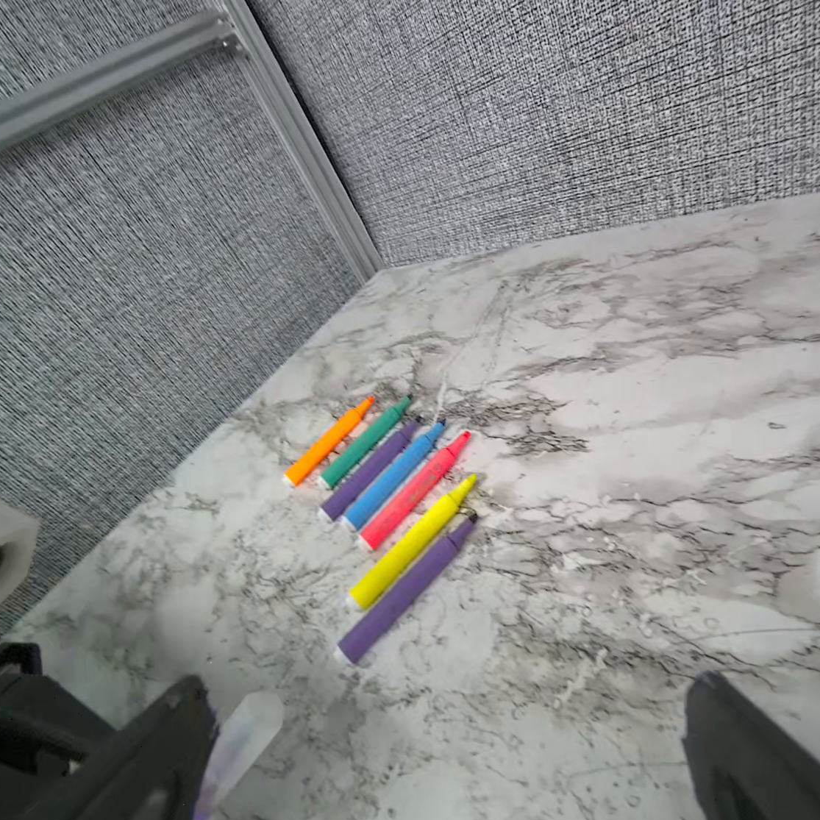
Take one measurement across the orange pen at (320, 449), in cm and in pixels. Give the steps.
Actual span ≈ 12.0 cm
Opposite edges: (287, 483), (373, 397)
Span in pixels = √((373 - 287)² + (483 - 397)²) = 122 px
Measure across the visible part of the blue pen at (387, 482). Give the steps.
Actual span ≈ 11.4 cm
Opposite edges: (348, 526), (442, 423)
Span in pixels = √((442 - 348)² + (526 - 423)²) = 139 px
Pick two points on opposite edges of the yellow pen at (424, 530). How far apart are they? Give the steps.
Actual span ≈ 11.7 cm
Opposite edges: (356, 603), (476, 476)
Span in pixels = √((476 - 356)² + (603 - 476)²) = 175 px
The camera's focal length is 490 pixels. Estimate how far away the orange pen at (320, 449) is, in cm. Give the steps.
Distance from the camera = focal length × actual span / span in pixels = 490 × 12.0 / 122 = 48.2 cm
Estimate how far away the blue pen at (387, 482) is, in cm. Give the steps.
Distance from the camera = focal length × actual span / span in pixels = 490 × 11.4 / 139 = 40.2 cm
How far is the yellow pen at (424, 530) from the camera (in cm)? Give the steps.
Distance from the camera = focal length × actual span / span in pixels = 490 × 11.7 / 175 = 32.8 cm
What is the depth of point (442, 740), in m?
0.25
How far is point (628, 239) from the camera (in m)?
0.54
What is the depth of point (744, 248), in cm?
42.8
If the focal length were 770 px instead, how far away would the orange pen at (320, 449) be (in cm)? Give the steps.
Distance from the camera = focal length × actual span / span in pixels = 770 × 12.0 / 122 = 75.7 cm
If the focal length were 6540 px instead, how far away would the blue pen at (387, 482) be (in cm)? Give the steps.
Distance from the camera = focal length × actual span / span in pixels = 6540 × 11.4 / 139 = 536.4 cm
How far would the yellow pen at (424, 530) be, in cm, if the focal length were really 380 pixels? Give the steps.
Distance from the camera = focal length × actual span / span in pixels = 380 × 11.7 / 175 = 25.4 cm
